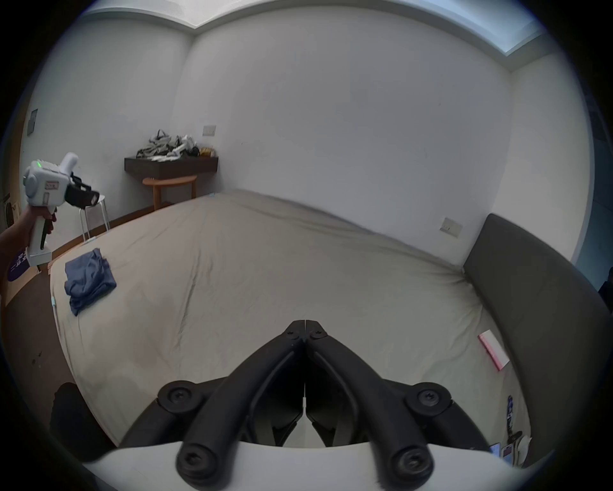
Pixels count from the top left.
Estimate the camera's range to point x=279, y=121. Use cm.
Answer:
114.5
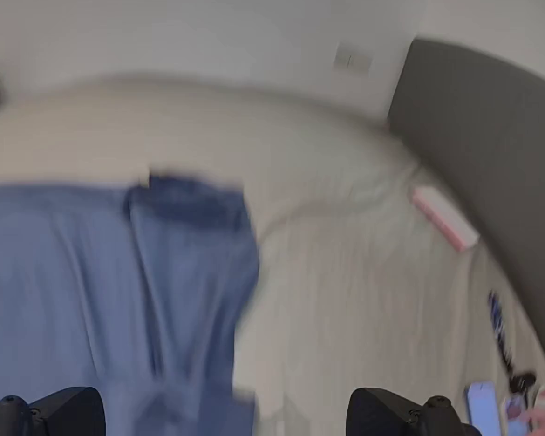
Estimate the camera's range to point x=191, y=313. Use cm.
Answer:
27.3
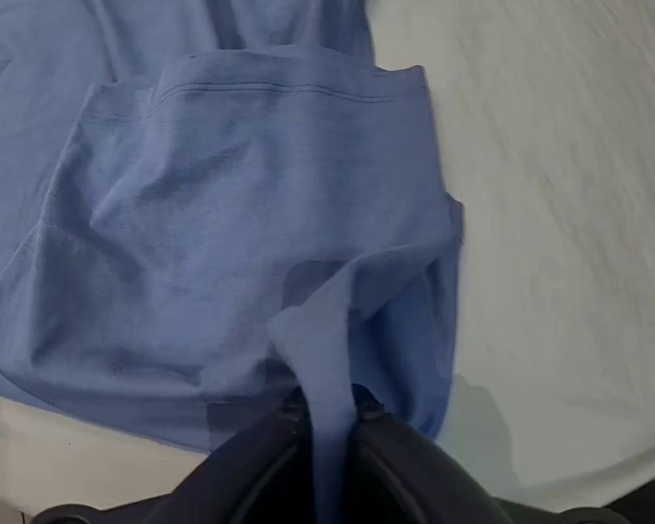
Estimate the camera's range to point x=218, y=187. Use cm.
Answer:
14.9
